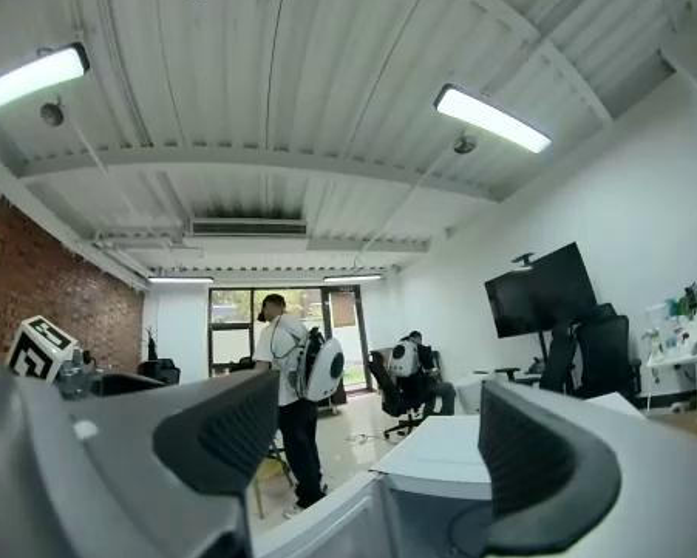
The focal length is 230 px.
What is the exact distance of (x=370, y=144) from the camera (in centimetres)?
215.3

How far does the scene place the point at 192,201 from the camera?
271.3 centimetres

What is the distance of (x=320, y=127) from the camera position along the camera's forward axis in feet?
6.301

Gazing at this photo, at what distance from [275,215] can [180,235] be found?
1575mm

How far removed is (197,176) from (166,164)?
18.23 inches

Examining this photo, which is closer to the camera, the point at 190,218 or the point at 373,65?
the point at 373,65

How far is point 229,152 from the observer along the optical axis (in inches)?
79.18

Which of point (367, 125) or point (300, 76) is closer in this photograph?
point (300, 76)

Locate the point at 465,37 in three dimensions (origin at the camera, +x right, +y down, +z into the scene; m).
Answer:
(0.848, -1.788, 1.054)

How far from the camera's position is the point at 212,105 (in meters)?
1.554

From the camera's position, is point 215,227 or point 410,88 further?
point 215,227

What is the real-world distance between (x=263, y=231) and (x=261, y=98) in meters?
1.922

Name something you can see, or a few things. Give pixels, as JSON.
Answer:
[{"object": "microwave", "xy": [450, 481]}]

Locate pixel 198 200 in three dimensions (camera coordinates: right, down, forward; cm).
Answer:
(-197.7, -96.7, 268.9)

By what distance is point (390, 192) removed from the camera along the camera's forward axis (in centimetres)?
280.9

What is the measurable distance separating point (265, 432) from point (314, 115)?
229.9 cm

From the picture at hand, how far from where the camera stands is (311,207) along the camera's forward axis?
307.0 centimetres

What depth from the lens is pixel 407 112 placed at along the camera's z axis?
176.9cm
